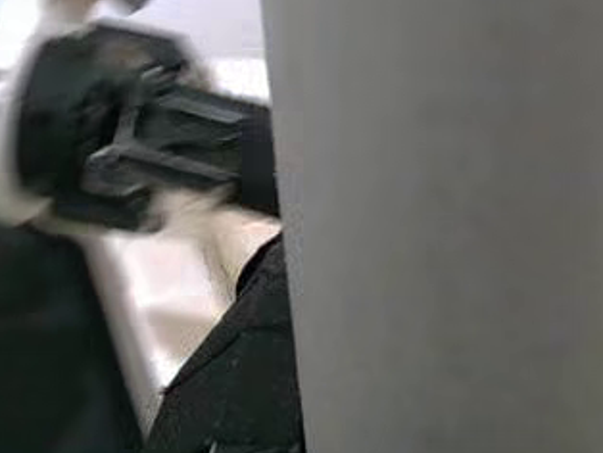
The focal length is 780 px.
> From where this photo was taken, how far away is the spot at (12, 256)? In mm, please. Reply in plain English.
The spot at (12, 256) sits about 340 mm away.
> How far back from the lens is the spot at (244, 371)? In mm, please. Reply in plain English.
Maybe 72 mm.
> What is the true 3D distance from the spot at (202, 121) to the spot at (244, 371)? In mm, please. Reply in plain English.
Roughly 146 mm.
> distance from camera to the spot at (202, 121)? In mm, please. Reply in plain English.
210 mm.
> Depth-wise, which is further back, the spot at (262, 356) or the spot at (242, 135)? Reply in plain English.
That's the spot at (242, 135).
